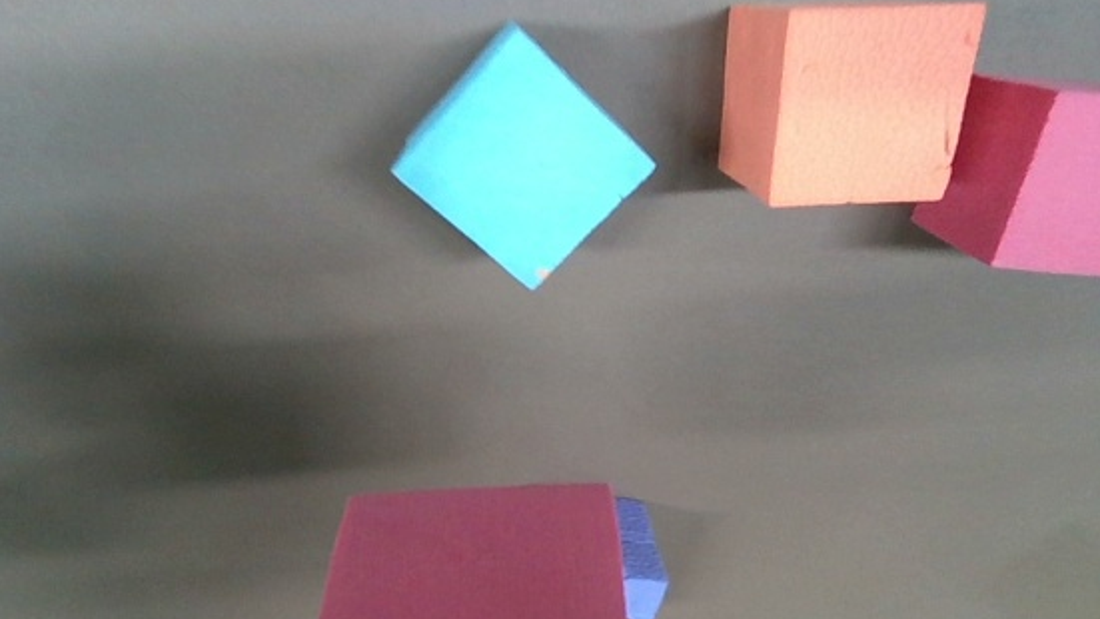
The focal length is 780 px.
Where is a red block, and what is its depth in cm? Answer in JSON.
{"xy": [1057, 190], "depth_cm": 25.3}
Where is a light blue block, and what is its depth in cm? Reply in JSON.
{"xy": [516, 154], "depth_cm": 24.2}
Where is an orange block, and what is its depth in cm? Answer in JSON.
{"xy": [843, 98], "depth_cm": 23.5}
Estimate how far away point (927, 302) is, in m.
0.34
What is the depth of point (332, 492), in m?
0.37
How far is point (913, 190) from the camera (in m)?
0.25
